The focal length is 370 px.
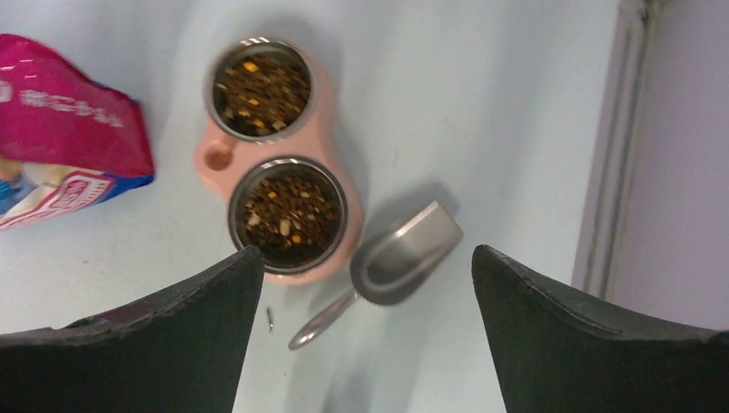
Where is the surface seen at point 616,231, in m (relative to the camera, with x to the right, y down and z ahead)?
(0.326, 0.031, 0.480)

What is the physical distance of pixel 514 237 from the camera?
459mm

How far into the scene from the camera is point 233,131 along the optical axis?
16.67 inches

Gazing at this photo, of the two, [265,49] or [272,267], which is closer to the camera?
[272,267]

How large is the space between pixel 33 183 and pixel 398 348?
40.6cm

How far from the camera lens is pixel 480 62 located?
491 millimetres

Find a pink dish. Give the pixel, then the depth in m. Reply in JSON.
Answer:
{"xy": [322, 151], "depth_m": 0.423}

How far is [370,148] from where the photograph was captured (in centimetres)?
47.3

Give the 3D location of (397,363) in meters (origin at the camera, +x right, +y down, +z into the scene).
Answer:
(0.035, 0.186, 0.439)

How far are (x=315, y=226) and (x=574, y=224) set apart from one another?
0.323 meters

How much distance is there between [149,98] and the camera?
0.483m

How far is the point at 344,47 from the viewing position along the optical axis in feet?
1.617

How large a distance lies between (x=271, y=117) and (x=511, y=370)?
397 millimetres

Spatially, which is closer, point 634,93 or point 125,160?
point 125,160

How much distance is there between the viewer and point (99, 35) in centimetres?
49.5

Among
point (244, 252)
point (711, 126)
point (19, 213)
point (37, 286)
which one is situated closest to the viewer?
point (244, 252)

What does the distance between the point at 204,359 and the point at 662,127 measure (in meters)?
0.574

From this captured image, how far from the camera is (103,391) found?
0.062 m
